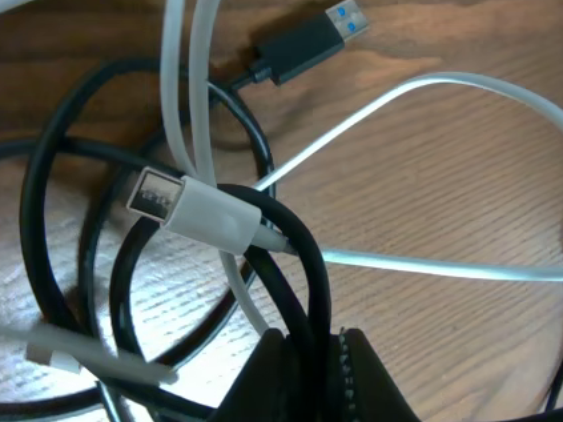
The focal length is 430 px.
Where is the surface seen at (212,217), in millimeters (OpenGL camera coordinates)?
(-12, -1, -79)

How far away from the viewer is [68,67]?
12.3cm

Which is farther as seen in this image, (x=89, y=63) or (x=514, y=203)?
(x=514, y=203)

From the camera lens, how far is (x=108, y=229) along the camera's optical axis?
0.137 m

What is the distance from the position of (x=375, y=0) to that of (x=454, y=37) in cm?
4.2

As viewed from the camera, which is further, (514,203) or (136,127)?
(514,203)

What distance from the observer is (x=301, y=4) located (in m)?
0.145

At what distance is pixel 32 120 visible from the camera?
0.122 meters

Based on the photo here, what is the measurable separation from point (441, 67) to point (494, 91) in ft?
0.110

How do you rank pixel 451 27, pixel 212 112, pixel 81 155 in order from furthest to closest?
pixel 451 27, pixel 212 112, pixel 81 155

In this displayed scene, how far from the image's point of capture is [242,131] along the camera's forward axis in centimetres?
14.7

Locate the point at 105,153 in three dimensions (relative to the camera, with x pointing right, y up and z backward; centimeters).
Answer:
(-4.7, 1.5, -12.0)

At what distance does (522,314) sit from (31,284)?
0.780 ft

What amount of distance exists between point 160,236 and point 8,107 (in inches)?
2.15

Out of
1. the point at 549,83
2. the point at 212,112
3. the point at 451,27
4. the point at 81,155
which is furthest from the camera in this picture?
the point at 549,83

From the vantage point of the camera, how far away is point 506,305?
0.750ft

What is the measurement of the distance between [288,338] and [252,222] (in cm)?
2.6

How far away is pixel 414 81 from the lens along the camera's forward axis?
17.1 cm

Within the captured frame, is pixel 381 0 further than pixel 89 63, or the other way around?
pixel 381 0

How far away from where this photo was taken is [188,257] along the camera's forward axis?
14.9 cm

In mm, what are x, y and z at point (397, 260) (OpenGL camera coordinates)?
(50, -21, -183)

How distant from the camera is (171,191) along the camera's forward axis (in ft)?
0.253

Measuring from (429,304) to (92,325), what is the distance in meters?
0.144
